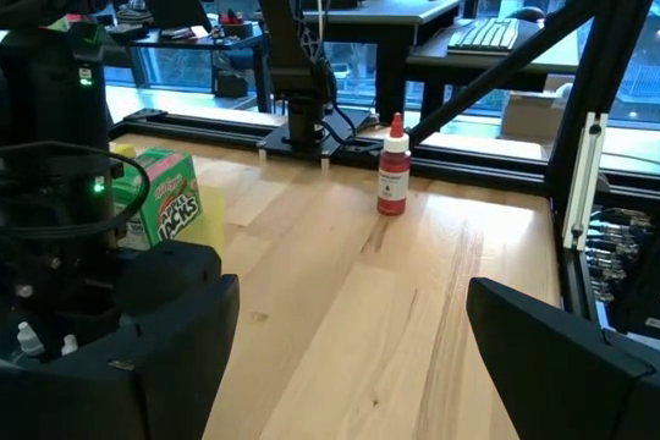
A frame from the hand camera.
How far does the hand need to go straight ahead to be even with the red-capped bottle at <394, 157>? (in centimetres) 34.6 centimetres.
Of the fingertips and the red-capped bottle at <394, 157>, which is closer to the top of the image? The red-capped bottle at <394, 157>.
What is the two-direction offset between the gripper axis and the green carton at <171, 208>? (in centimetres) Left by 13.6 centimetres / down by 4.9 centimetres.
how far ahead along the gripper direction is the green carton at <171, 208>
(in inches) 9.1 inches.
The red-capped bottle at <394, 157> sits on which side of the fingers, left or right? Right.
